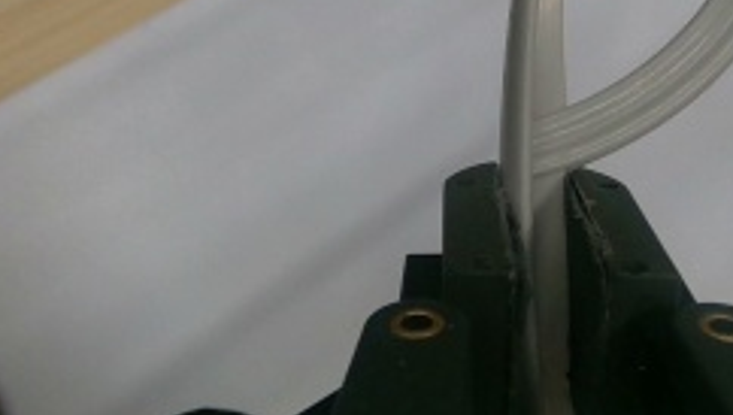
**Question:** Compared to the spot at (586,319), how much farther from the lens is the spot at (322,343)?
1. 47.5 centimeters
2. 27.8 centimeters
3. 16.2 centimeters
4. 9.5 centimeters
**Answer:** 3

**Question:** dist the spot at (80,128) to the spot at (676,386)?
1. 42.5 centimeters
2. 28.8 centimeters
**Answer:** 2

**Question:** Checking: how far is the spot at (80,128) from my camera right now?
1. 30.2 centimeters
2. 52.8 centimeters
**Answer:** 1

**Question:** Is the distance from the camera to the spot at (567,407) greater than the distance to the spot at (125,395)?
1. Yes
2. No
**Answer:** 2

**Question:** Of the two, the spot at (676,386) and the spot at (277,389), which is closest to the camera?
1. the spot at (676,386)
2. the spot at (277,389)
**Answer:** 1

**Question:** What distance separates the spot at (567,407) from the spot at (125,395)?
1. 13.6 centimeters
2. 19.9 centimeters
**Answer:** 2

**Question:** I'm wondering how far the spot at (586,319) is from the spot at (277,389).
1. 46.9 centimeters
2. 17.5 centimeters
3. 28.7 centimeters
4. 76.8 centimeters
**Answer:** 2

